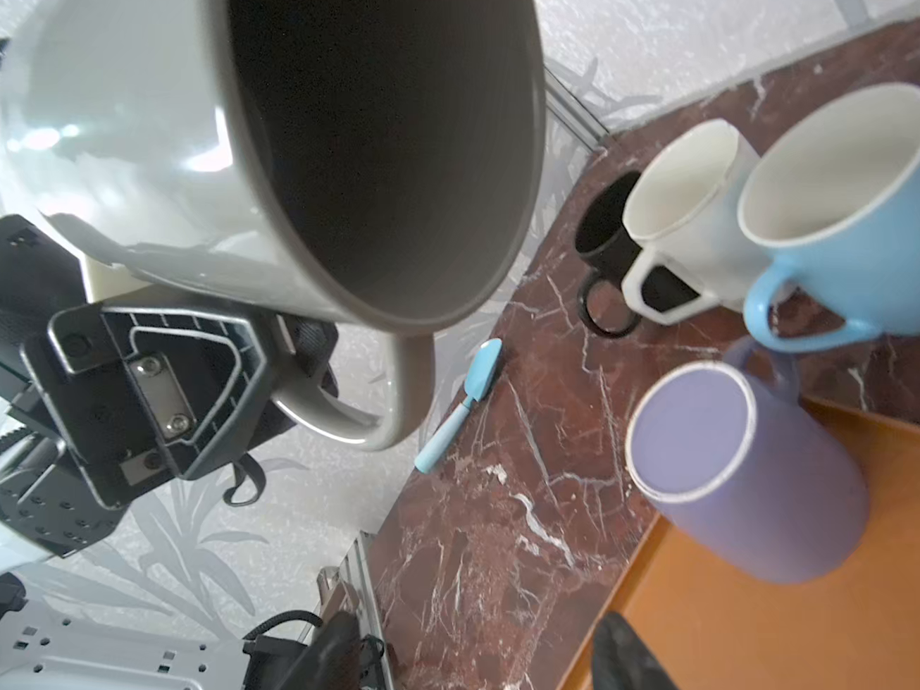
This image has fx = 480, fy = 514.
To reach the white mug @ (680, 225), does the gripper need to move down or up in the image? Format: JSON
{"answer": "up"}
Judging by the image, which way, down or up, should the purple mug @ (742, 469) go to reach the white mug @ (680, 225)? Format: JSON
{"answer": "up"}
For avoiding the purple mug @ (742, 469), which lateral direction is correct for the gripper? Format: JSON
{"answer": "left"}
Judging by the picture, is the black mug @ (596, 225) right of the gripper or left of it? Format: JSON
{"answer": "right"}
If the robot picked up the black mug @ (596, 225) and carried it to the white mug @ (680, 225), would that object end up farther from the camera or closer to it than where it started? Format: JSON
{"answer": "closer"}
Is the gripper located left or right of the white mug @ (680, 225) in the camera view? Format: JSON
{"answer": "left"}
If a person carried the purple mug @ (742, 469) to the black mug @ (596, 225), would they be moving it farther from the camera or closer to the camera? Format: JSON
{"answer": "farther"}
